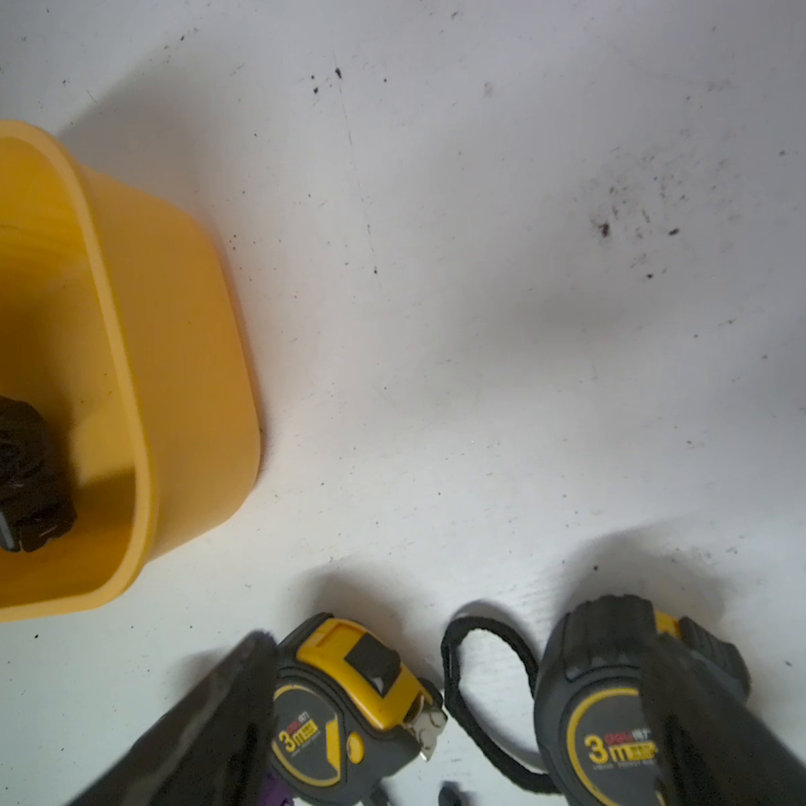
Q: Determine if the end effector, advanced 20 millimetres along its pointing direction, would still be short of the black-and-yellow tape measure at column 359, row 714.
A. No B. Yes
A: B
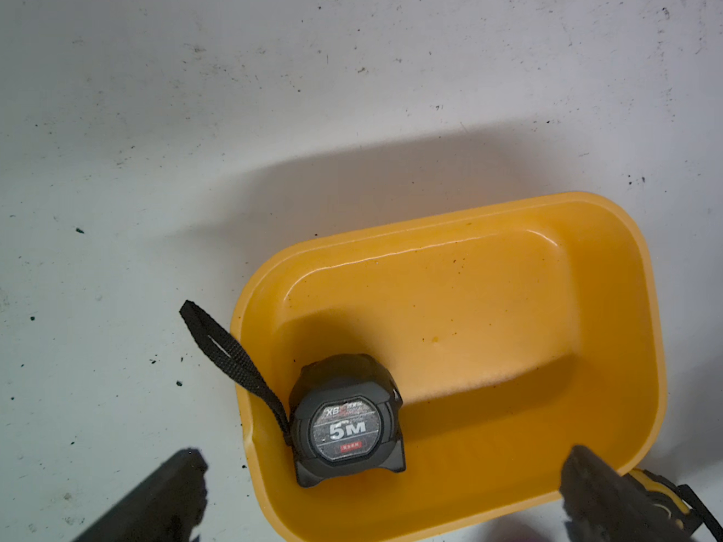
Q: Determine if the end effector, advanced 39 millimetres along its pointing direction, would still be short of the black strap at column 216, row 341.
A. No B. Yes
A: B
